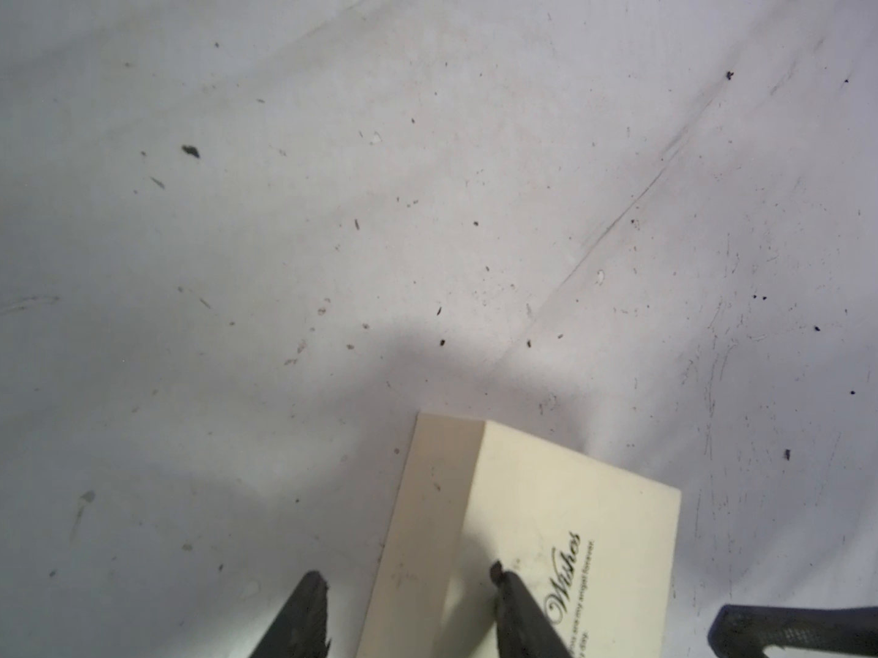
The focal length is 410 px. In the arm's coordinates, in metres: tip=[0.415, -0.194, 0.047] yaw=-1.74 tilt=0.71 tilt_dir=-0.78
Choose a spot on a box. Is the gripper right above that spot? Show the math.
Box: at (504, 496)
Where the gripper would land: (412, 592)
Gap right in the picture ~ 0.021 m
Gap up in the picture ~ 0.021 m
Picture right, in the arm's axes = (cos(yaw), sin(yaw)) = (cos(-1.74), sin(-1.74)) = (-0.168, -0.986)
Picture up, in the arm's axes = (-sin(yaw), cos(yaw)) = (0.986, -0.168)
Move = gap right * picture right + gap up * picture up = 0.021 * (-0.168, -0.986) + 0.021 * (0.986, -0.168) = (0.017, -0.024) m
Goal = tip + move = (0.415, -0.194) + (0.017, -0.024) = (0.432, -0.218) m
Length of the move = sqrt(0.017**2 + (-0.024)**2) = 0.029 m
Lined up (within 0.02 m)? 0.029 >= 0.02, so no
